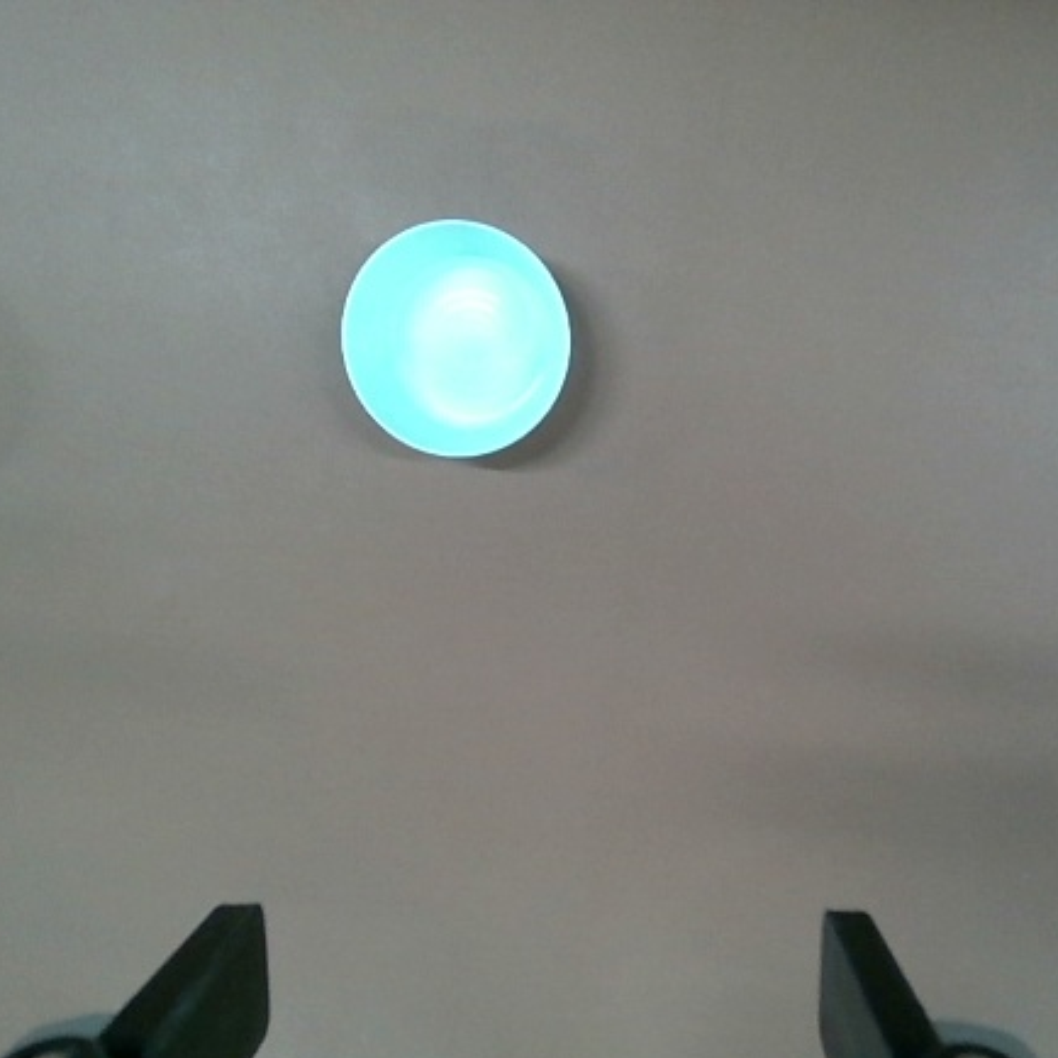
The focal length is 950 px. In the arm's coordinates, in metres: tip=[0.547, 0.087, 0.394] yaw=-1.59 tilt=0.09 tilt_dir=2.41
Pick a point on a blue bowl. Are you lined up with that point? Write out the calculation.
Blue bowl: pixel (454, 335)
Where the gripper would land: (629, 568)
Gap right in the picture ≈ -0.096 m
Gap up in the picture ≈ 0.133 m
Picture right, in the arm's axes = (cos(yaw), sin(yaw)) = (cos(-1.59), sin(-1.59)) = (-0.019, -1.000)
Picture up, in the arm's axes = (-sin(yaw), cos(yaw)) = (1.000, -0.019)
Move = gap right × picture right + gap up × picture up = -0.096 × (-0.019, -1.000) + 0.133 × (1.000, -0.019) = (0.135, 0.093) m
Goal = tip + move = (0.547, 0.087) + (0.135, 0.093) = (0.682, 0.180) m
Length of the move = √(0.135² + 0.093²) = 0.164 m
Lined up (within 0.02 m)? 0.164 ≥ 0.02, so no
